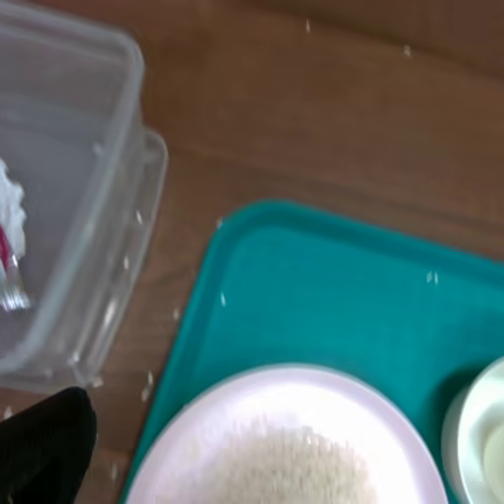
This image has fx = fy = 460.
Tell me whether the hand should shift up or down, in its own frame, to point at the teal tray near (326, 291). down
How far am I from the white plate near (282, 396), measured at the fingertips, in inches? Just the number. 7.7
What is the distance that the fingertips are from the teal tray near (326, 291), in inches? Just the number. 9.1
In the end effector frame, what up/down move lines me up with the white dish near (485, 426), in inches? 6.4 down
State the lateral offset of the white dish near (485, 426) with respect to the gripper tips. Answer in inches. 4.5 to the right
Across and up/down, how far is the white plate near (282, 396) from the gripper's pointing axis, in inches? 0.7 to the left, then 5.2 down
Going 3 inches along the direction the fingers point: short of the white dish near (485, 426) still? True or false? True.
